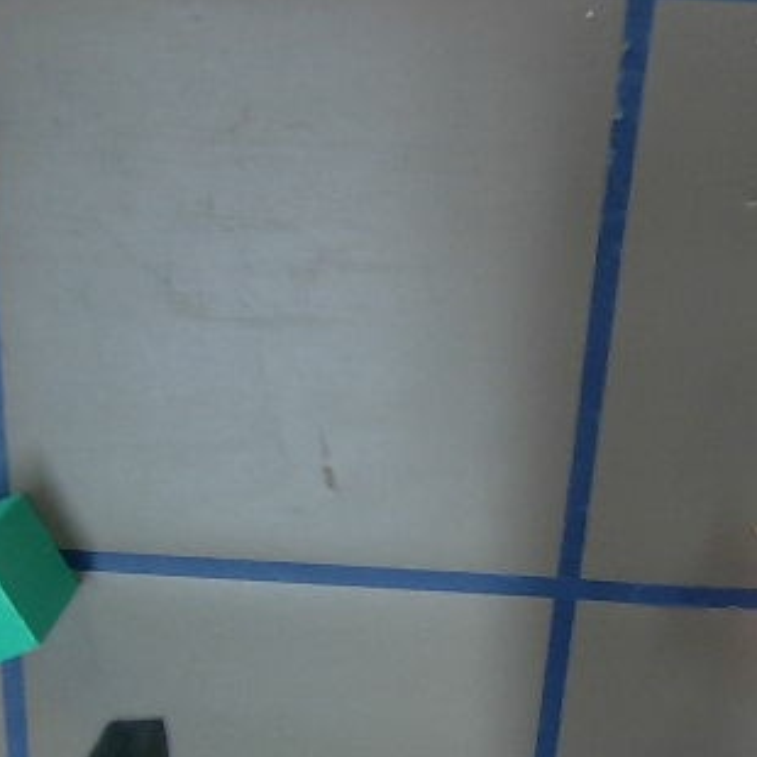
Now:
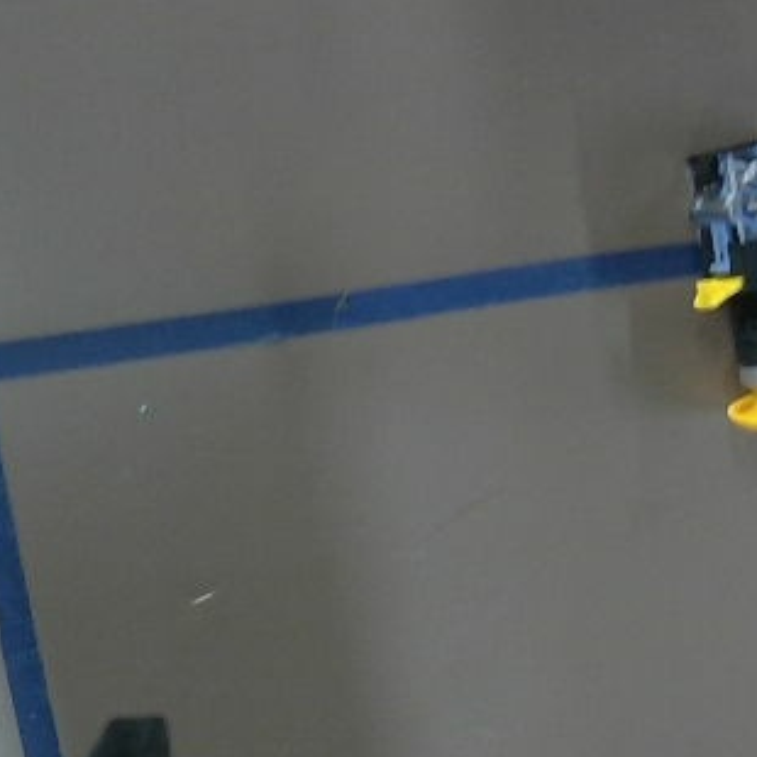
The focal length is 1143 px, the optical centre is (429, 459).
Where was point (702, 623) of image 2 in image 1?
out of view
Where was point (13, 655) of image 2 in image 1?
[607, 213]
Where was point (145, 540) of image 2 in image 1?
[727, 147]
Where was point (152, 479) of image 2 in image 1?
[748, 100]
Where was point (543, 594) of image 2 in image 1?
out of view
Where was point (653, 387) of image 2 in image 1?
out of view
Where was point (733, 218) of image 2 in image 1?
out of view
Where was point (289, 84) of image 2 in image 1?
out of view
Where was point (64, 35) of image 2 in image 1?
out of view
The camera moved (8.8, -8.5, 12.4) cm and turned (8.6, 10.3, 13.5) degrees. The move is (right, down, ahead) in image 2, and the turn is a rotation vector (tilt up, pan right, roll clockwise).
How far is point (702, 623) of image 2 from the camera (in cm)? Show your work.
In image 1: out of view, so can't triangulate
Depth: about 35.9 cm
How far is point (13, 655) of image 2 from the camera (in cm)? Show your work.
In image 1: (607, 213)
Lens distortion: small
With the camera's turn undone = (607, 213) rotated by (-8.6, -10.3, -13.5) degrees = (359, 379)
Parallax in x = 359 - 13 = 346 px
Pixels from centre = 359 - 429 = -70 px
Depth = (focal length * move right - pixels from centre * move ahead) / parallax = (1143 * 8.8 - (-70) * 12.4) / 346 = (10058.4 - (-868)) / 346 = 10926.4 / 346 = 31.6 cm
